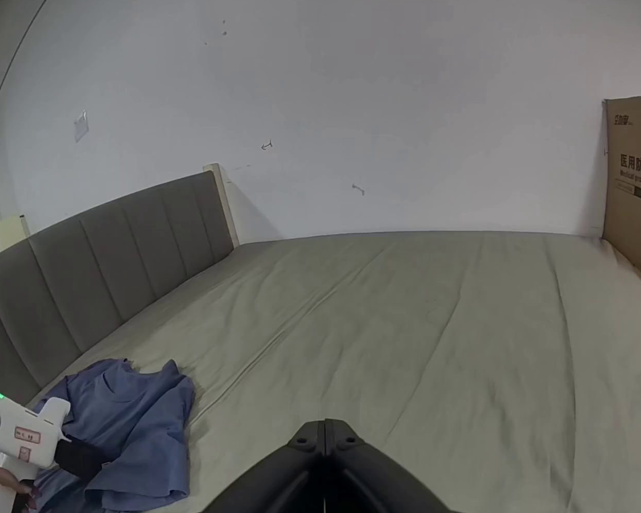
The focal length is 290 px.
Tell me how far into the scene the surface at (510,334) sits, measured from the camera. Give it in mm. Somewhere near 408 mm.
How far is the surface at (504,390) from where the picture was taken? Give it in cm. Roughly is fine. Close to 31 cm.
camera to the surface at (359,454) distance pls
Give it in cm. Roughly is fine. Around 7 cm.
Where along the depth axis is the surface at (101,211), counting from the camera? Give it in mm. Its depth is about 716 mm.
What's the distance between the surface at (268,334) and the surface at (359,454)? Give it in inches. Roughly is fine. I get 19 in.
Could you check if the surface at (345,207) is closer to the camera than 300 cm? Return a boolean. true
